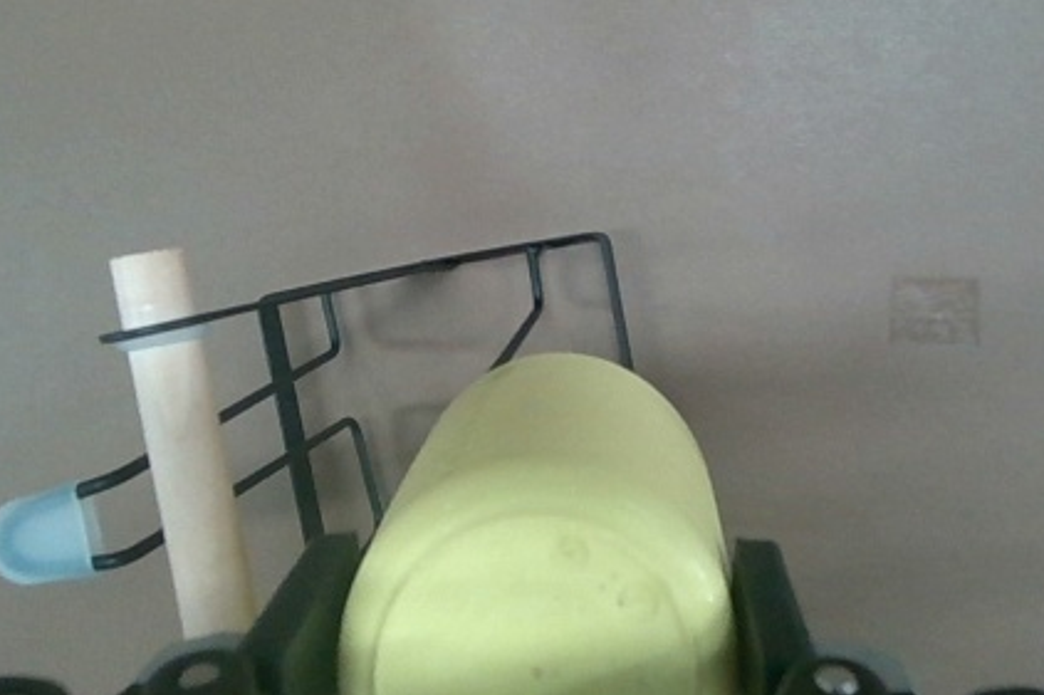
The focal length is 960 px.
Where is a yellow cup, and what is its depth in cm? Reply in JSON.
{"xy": [540, 639], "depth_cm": 13.7}
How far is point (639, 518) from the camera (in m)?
0.139
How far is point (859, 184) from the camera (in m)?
0.328
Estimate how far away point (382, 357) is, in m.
0.353
